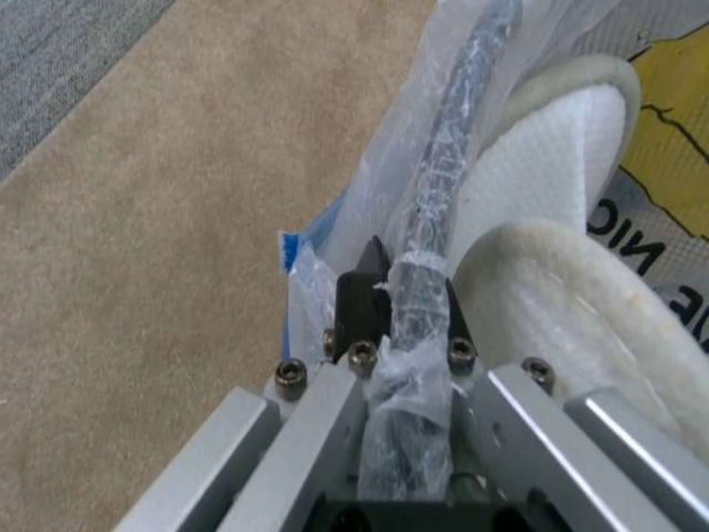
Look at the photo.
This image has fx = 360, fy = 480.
the surface at (65,289) camera range (cm): 39.1
the surface at (166,162) depth (cm): 46.5
spatial distance the surface at (512,217) to the surface at (249,150) (cm): 41.2
the surface at (656,250) depth (cm): 19.8
